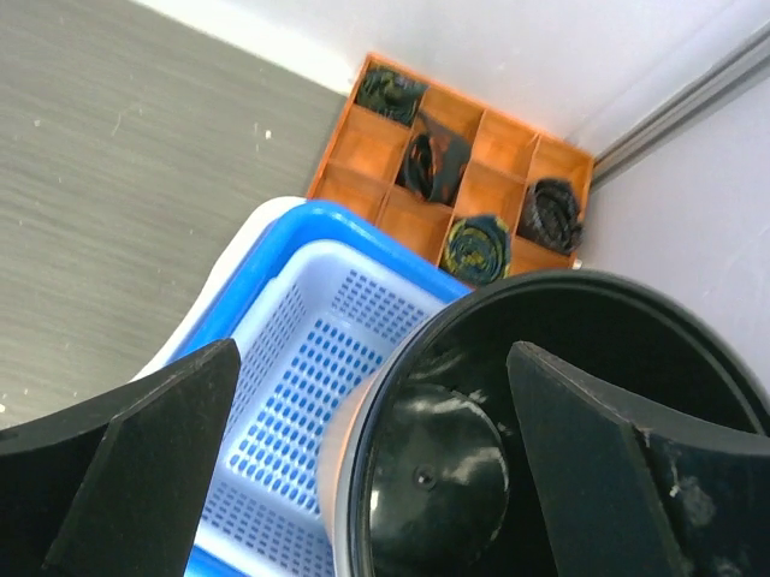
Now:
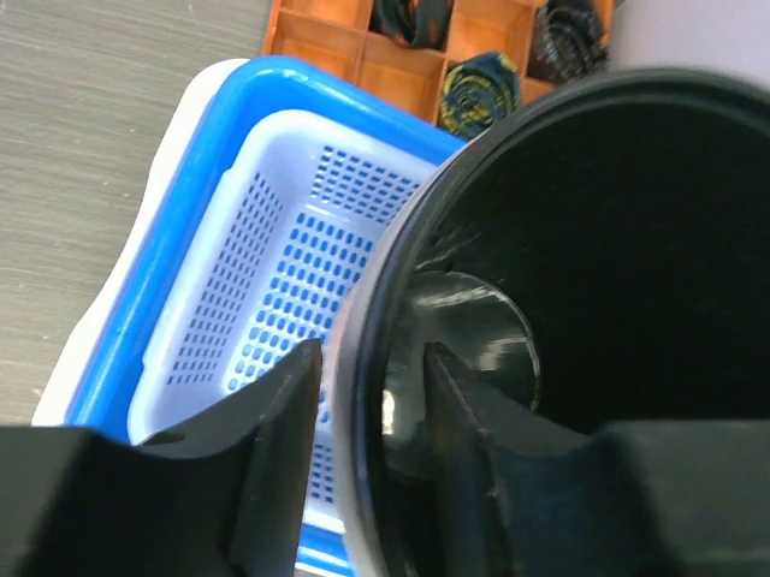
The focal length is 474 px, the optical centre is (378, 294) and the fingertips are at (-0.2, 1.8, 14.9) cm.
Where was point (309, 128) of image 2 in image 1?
[341, 256]
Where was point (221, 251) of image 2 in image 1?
[255, 342]
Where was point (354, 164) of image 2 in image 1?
[371, 287]
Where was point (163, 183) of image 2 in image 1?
[219, 281]
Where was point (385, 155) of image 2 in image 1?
[397, 285]
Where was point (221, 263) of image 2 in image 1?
[252, 352]
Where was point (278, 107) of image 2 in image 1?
[320, 237]
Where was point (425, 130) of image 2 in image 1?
[431, 270]
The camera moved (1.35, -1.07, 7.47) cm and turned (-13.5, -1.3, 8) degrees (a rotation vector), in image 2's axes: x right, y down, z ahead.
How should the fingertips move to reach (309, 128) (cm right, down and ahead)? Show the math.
Same point in image 1: (341, 256)
Lens distortion: small
Corrected for the turn = (341, 256) rotated by (13.5, 1.3, -8) degrees = (337, 145)
Shift in x = 337 - 309 = 28 px
Pixels from centre = 337 - 378 = -41 px
Depth = (focal length × move right - pixels from centre × move ahead) / shift = (474 × 1.35 - (-41) × 7.47) / 28 = (639.9 - (-306.27)) / 28 = 946.17 / 28 = 33.8 cm
Right of the camera = (x - centre x) × depth / focal length = (309 - 378) × 33.8 / 474 = -4.9 cm
Down from the camera = (y - centre y) × depth / focal length = (128 - 294) × 33.8 / 474 = -11.8 cm
Offset = (right, down, depth) - fingertips = (-4.9, -11.8, 33.8) - (-0.2, 1.8, 14.9) = (-4.7, -13.6, 18.9) cm
Between the fingers? no
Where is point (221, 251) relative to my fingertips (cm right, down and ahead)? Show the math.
Same point in image 1: (255, 342)
Lens distortion: small
Corrected for the turn = (255, 342) rotated by (13.5, 1.3, -8) degrees = (266, 246)
Shift in x = 266 - 221 = 45 px
Pixels from centre = 266 - 378 = -112 px
Depth = (focal length × move right - pixels from centre × move ahead) / shift = (474 × 1.35 - (-112) × 7.47) / 45 = (639.9 - (-836.64)) / 45 = 1476.54 / 45 = 32.8 cm
Right of the camera = (x - centre x) × depth / focal length = (221 - 378) × 32.8 / 474 = -10.9 cm
Down from the camera = (y - centre y) × depth / focal length = (251 - 294) × 32.8 / 474 = -3.0 cm
Offset = (right, down, depth) - fingertips = (-10.9, -3.0, 32.8) - (-0.2, 1.8, 14.9) = (-10.7, -4.8, 17.9) cm
Between the fingers? no
